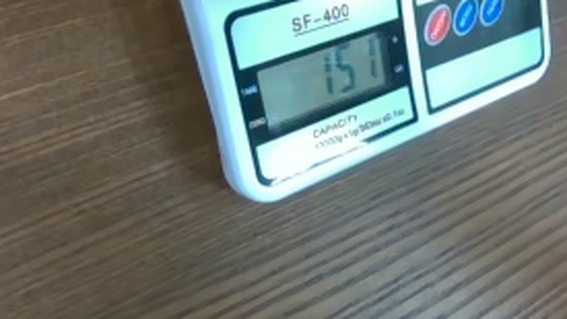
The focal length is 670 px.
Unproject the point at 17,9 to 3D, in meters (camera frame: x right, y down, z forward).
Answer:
(-0.073, -0.041, 0.184)

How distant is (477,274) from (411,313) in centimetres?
3.8

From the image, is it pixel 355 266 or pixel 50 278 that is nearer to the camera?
pixel 50 278

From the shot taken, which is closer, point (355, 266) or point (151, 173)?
point (151, 173)

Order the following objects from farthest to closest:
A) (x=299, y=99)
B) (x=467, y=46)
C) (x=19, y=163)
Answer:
(x=467, y=46) > (x=299, y=99) > (x=19, y=163)

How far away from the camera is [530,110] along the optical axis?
0.29m

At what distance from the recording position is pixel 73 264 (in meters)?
0.20

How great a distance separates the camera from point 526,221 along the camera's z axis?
0.29m

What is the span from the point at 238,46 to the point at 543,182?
173mm

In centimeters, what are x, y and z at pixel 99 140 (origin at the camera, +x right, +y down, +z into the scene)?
(-5.4, -0.6, 19.9)

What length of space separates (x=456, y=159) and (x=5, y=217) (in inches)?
6.66

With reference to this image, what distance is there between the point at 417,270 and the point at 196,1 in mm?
141

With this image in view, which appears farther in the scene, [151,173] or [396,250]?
[396,250]

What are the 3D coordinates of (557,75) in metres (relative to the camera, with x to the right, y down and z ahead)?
(0.124, -0.038, 0.297)

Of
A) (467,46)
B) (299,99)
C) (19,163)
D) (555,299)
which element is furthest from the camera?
(555,299)

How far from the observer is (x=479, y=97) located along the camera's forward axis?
253 millimetres

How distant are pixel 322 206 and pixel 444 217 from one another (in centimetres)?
5.9

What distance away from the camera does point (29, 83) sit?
7.37 inches

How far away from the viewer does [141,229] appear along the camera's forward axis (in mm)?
208

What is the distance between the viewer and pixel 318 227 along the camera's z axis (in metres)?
0.24

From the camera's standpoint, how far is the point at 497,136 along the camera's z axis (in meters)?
0.28

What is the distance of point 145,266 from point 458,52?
5.23 inches

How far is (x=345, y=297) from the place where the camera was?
24.9cm
